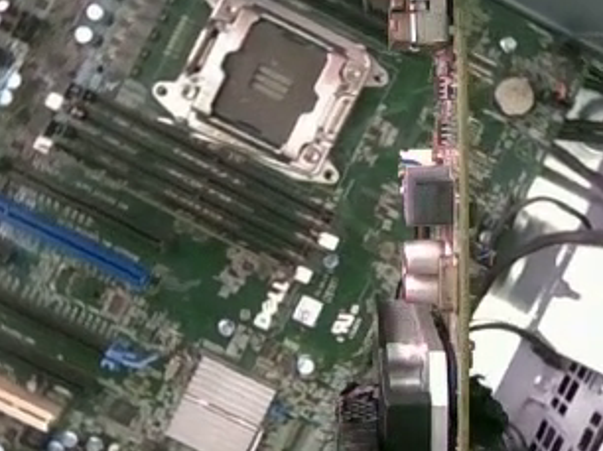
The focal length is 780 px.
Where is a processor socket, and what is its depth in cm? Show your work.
Location: (270, 85)
Edges: (195, 47), (345, 121)
Span in the image = √((345 − 195)² + (121 − 47)²) = 167 px
True span ≈ 8.4 cm
Distance from the camera = focal length × true span ÷ span in the image = 780 × 8.4 ÷ 167 = 39.2 cm
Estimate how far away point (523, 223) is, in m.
0.406
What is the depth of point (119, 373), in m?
0.389
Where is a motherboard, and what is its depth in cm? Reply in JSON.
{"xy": [131, 257], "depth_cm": 38.9}
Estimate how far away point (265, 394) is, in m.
0.385
